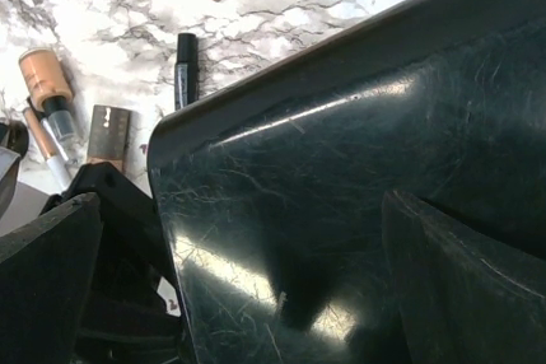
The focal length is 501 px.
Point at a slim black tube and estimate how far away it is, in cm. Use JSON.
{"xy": [186, 66], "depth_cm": 40.6}
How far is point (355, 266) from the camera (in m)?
0.16
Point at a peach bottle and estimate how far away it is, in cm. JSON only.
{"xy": [46, 79], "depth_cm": 46.7}
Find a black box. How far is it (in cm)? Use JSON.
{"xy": [426, 149], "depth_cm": 14.8}
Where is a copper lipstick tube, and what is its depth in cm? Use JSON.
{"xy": [111, 134], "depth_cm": 43.3}
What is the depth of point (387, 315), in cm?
15.3
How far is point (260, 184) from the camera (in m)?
0.17
